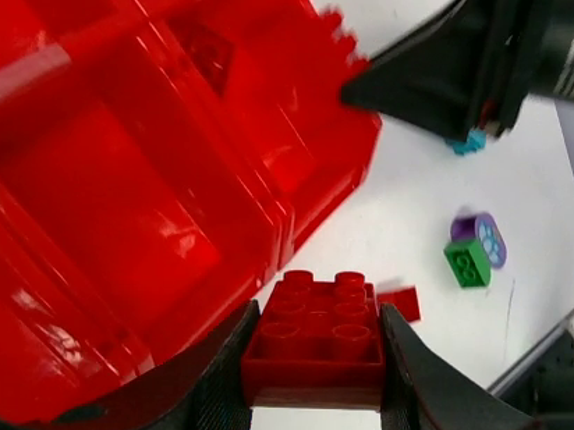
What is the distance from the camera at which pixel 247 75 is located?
1.395ft

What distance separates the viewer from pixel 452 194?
0.564 m

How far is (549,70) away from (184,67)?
195 millimetres

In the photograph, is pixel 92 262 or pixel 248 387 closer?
pixel 248 387

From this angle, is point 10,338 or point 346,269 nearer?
point 10,338

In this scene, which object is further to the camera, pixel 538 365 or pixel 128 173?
pixel 538 365

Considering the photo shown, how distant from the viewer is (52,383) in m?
0.316

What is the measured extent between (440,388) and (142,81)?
0.911ft

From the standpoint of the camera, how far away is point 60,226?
33.5 centimetres

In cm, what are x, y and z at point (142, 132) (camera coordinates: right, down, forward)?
(-9.0, -5.1, 35.6)

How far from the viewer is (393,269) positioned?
49.7 cm

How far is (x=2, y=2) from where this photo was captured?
335 mm

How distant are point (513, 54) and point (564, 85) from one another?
0.035 meters

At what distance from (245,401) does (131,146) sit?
277 mm

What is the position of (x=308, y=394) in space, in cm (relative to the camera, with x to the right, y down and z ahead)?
(0.5, 3.9, 11.6)

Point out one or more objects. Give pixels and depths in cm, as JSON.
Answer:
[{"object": "square red brick", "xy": [314, 351], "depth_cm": 11.9}]

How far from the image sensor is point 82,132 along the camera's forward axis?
1.153 ft

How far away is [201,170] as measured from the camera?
0.343 m
